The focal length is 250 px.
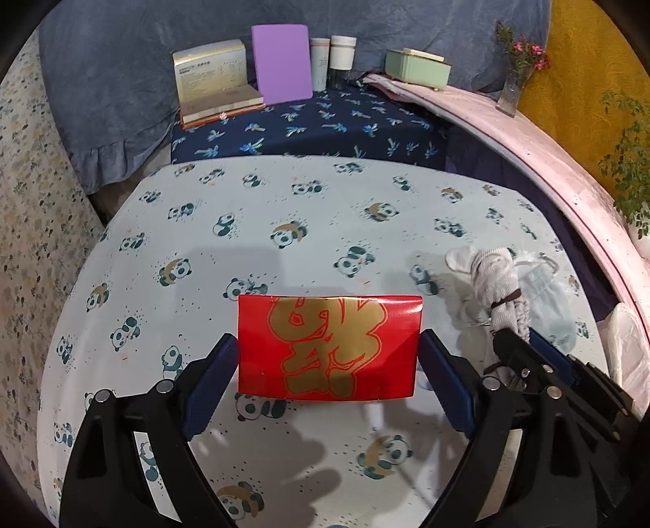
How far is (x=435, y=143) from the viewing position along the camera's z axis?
0.616 m

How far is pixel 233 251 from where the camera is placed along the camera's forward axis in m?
0.223

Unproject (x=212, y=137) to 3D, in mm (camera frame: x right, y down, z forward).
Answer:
(-235, -261, 431)

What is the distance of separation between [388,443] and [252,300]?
128mm

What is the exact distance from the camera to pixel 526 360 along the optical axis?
0.323 feet

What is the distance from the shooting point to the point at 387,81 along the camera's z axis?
2.092 ft

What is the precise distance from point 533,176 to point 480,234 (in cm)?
29.5

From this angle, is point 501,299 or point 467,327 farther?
point 467,327

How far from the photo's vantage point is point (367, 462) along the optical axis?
12.2 cm

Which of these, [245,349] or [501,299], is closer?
[245,349]

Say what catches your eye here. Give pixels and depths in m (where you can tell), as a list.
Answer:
- panda-print table (284, 211): 0.258 m
- white-lined bin (622, 345)
- red envelope (329, 347): 0.112 m

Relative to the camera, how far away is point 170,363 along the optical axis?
15.2cm

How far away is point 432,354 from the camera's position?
0.310ft

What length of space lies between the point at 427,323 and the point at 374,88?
85.6 cm

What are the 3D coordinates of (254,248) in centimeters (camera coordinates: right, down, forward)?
(-6.6, -1.4, 22.5)

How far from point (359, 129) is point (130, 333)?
1.756ft

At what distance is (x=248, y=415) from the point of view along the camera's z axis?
13.8 cm

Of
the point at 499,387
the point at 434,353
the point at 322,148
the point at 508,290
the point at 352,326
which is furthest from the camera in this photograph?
the point at 322,148
